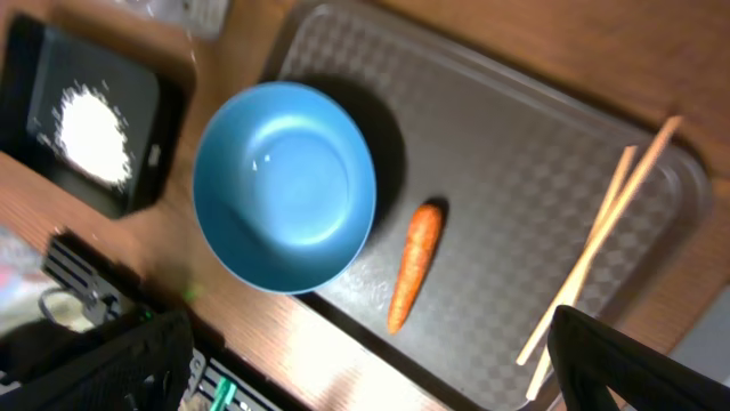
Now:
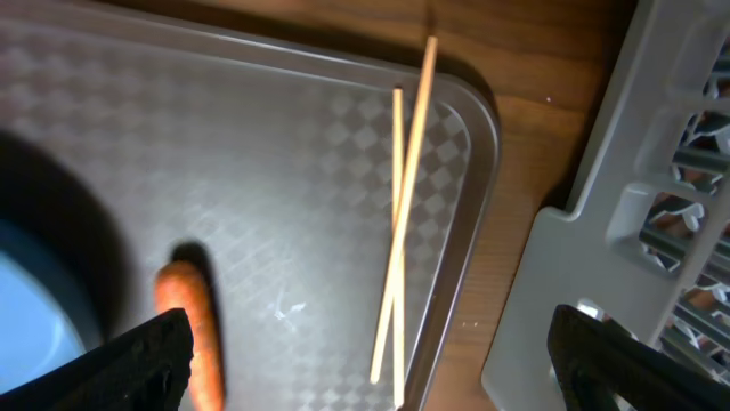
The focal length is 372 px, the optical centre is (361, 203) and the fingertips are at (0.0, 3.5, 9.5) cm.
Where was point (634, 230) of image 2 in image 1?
out of view
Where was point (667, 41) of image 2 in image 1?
out of view
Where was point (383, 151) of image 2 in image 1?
[601, 186]
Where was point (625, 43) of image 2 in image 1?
out of view
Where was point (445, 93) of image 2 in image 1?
[666, 159]
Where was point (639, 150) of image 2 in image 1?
out of view
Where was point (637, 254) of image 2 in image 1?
out of view
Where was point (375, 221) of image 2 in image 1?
[573, 235]
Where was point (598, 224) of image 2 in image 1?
out of view
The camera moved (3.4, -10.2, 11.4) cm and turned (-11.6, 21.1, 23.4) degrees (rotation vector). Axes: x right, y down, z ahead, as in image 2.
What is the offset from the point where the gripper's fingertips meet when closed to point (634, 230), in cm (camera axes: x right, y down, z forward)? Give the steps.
Same point in image 1: out of view, so can't triangulate
Estimated depth ≈ 19.3 cm
Right of the camera ≈ 14.4 cm
Down from the camera ≈ 1.4 cm
From the fingertips = (right, down, depth) − fingertips = (14.4, 1.4, 19.3) − (0.0, 3.5, 9.5) = (14.4, -2.1, 9.8) cm
Between the fingers? no
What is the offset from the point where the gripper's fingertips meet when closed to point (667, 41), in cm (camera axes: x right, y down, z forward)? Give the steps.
Same point in image 1: out of view, so can't triangulate
Estimated depth ≈ 18.0 cm
Right of the camera ≈ 15.0 cm
Down from the camera ≈ -8.0 cm
From the fingertips = (right, down, depth) − fingertips = (15.0, -8.0, 18.0) − (0.0, 3.5, 9.5) = (15.0, -11.5, 8.5) cm
Between the fingers? no
